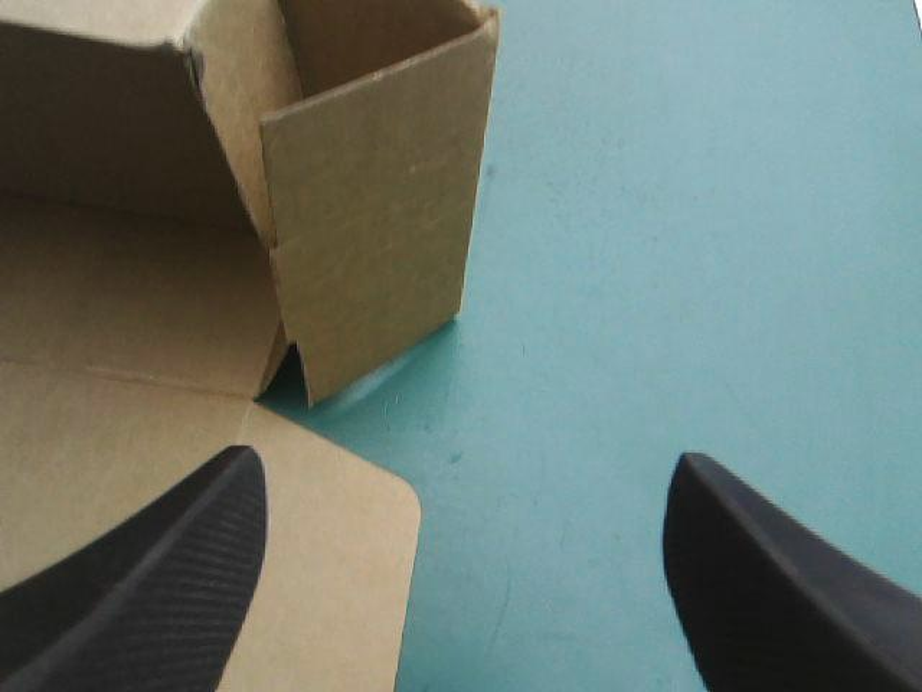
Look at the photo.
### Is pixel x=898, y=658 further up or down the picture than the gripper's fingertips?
Down

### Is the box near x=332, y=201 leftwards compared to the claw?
Yes

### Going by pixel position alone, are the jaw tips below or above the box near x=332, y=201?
Below

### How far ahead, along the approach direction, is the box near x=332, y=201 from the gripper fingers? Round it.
0.15 m

